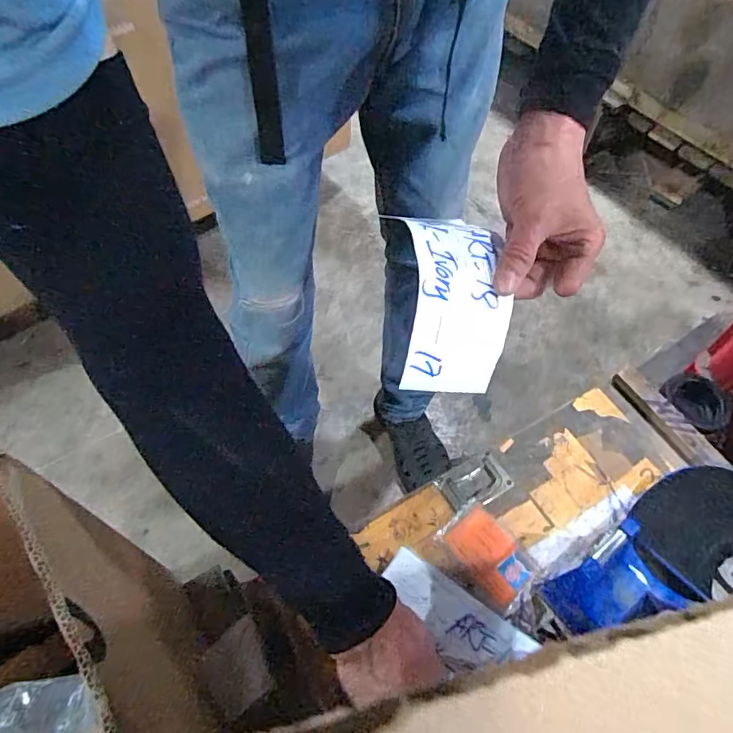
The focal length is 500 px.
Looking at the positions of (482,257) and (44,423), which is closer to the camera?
(482,257)

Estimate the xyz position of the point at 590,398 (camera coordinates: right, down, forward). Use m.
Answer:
(0.277, 0.040, 0.614)

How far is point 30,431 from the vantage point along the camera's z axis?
993 mm

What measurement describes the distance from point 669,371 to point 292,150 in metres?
0.907

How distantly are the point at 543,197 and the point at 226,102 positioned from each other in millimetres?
305

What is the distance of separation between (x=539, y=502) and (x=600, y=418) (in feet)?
0.467

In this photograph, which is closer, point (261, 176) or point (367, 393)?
point (261, 176)

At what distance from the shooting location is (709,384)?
26.20 inches

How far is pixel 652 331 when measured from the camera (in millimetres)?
1199

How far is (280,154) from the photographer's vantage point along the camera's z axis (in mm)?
489

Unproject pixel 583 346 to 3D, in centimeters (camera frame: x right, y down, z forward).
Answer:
(51.2, -4.8, 117.3)

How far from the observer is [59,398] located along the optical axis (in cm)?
104.0

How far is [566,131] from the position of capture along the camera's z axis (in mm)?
336

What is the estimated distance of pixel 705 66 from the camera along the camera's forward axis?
1173 mm

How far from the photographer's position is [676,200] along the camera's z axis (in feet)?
4.756

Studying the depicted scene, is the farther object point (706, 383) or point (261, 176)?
point (706, 383)

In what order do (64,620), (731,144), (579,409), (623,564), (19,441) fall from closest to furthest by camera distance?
(64,620), (623,564), (579,409), (19,441), (731,144)

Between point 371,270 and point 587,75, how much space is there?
964 mm

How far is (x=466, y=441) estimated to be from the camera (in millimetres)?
1019

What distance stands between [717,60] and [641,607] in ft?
4.185

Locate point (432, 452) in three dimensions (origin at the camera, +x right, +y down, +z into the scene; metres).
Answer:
(0.126, 0.165, 0.950)

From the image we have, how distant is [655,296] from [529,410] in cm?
51.1

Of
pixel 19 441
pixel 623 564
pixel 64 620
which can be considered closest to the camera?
pixel 64 620
